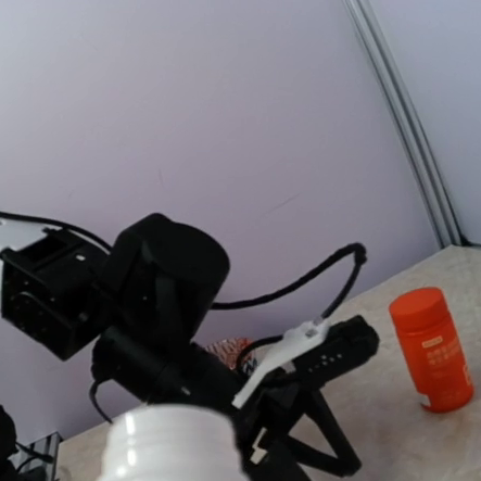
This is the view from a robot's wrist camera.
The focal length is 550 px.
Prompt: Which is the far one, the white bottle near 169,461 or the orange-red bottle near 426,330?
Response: the orange-red bottle

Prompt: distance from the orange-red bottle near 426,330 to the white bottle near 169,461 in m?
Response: 0.431 m

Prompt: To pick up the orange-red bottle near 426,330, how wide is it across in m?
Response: 0.050 m

